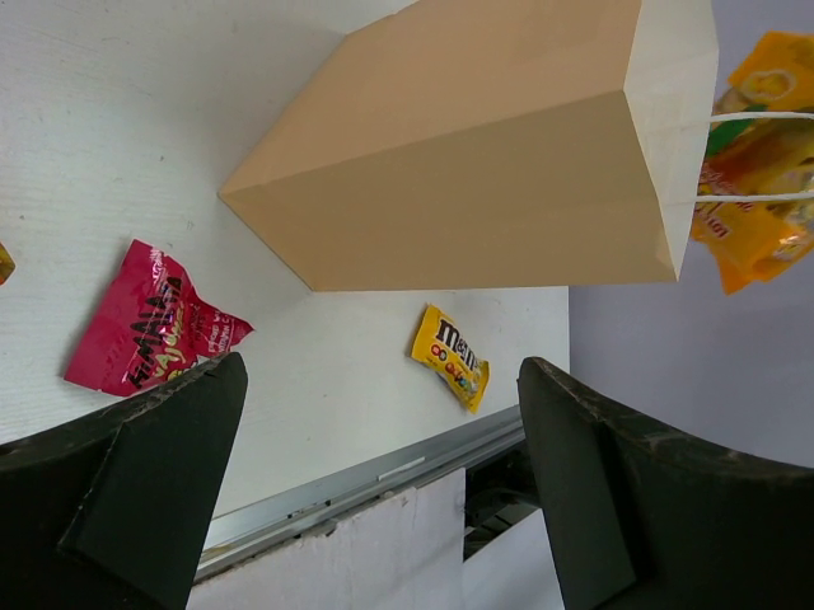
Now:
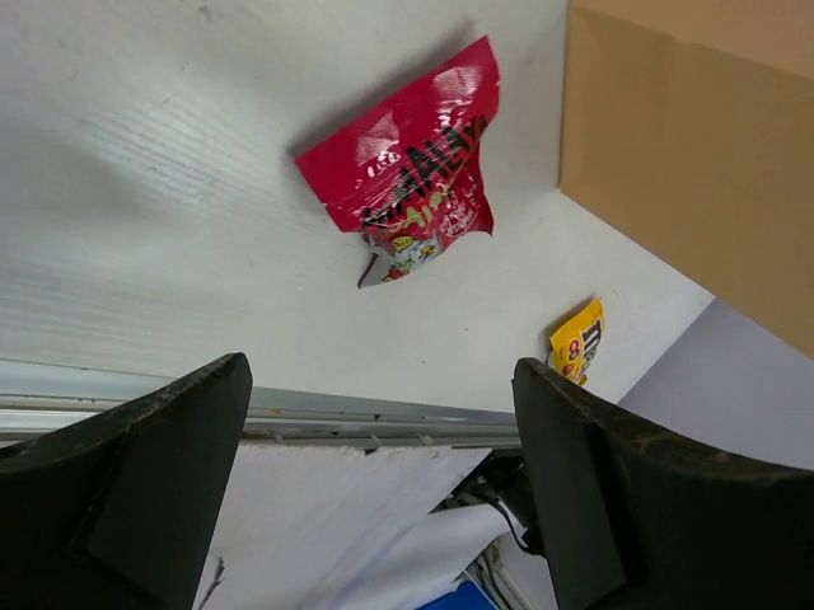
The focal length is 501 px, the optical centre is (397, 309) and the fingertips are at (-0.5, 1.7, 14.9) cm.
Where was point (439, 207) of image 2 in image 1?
[184, 341]
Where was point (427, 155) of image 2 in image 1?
[147, 321]
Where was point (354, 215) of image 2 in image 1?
[123, 383]
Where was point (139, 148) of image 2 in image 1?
out of view
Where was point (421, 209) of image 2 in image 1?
[165, 351]
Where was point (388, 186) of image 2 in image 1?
[133, 353]
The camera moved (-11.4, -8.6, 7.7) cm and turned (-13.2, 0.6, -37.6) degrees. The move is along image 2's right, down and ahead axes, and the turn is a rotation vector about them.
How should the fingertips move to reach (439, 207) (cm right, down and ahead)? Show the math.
Match in image 1: (184, 341)
Lens distortion: small
Corrected for the turn = (184, 341) rotated by (13.2, -0.6, 37.6) degrees = (232, 87)
Parallax in x = 232 - 439 = -207 px
Pixels from centre = 232 - 397 = -165 px
Depth = (focal length * move right - pixels from centre * move ahead) / parallax = (501 * (-11.4) - (-165) * 7.7) / (-207) = (-5711.4 - (-1270.5)) / (-207) = -4440.9 / (-207) = 21.5 cm
Right of the camera = (x - centre x) * depth / focal length = (439 - 397) * 21.5 / 501 = 1.8 cm
Down from the camera = (y - centre y) * depth / focal length = (207 - 309) * 21.5 / 501 = -4.4 cm
From the fingertips = (right, down, depth) - fingertips = (1.8, -4.4, 21.5) - (-0.5, 1.7, 14.9) = (2.3, -6.1, 6.6) cm
Between the fingers? no
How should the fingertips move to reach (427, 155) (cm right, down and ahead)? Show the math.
Match in image 1: (147, 321)
Lens distortion: small
Corrected for the turn = (147, 321) rotated by (13.2, -0.6, 37.6) degrees = (212, 43)
Parallax in x = 212 - 427 = -215 px
Pixels from centre = 212 - 397 = -185 px
Depth = (focal length * move right - pixels from centre * move ahead) / parallax = (501 * (-11.4) - (-185) * 7.7) / (-215) = (-5711.4 - (-1424.5)) / (-215) = -4286.9 / (-215) = 19.9 cm
Right of the camera = (x - centre x) * depth / focal length = (427 - 397) * 19.9 / 501 = 1.2 cm
Down from the camera = (y - centre y) * depth / focal length = (155 - 309) * 19.9 / 501 = -6.1 cm
From the fingertips = (right, down, depth) - fingertips = (1.2, -6.1, 19.9) - (-0.5, 1.7, 14.9) = (1.7, -7.8, 5.0) cm
Between the fingers? no
